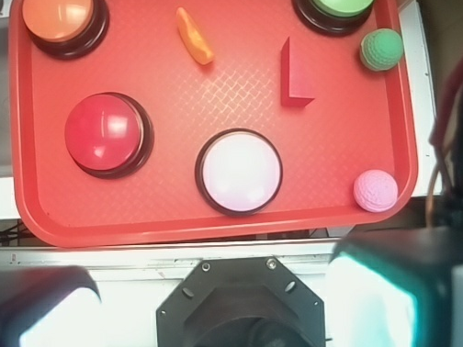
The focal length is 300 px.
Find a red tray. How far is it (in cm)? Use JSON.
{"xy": [355, 129], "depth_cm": 30.7}
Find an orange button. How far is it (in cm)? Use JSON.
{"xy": [59, 1], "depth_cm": 27.8}
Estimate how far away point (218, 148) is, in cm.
27.7
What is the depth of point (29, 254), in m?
0.301
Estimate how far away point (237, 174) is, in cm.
27.4
